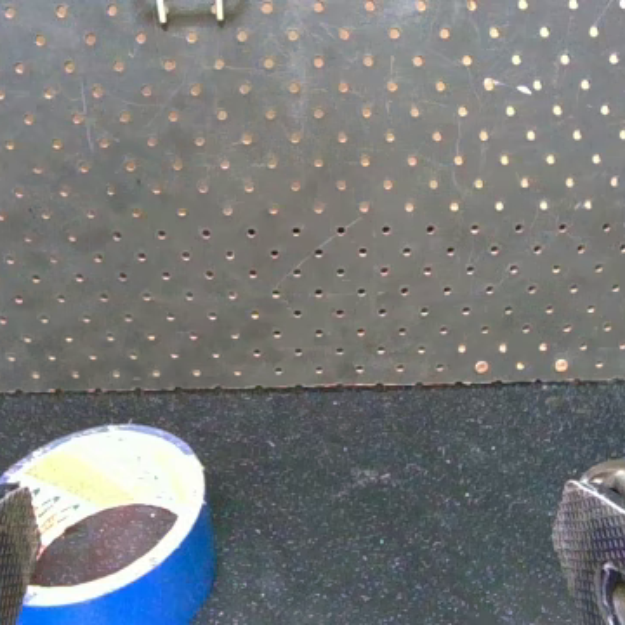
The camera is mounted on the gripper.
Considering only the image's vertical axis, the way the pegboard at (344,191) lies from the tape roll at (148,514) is up.
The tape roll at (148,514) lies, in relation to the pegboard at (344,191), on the left side of it in the image.
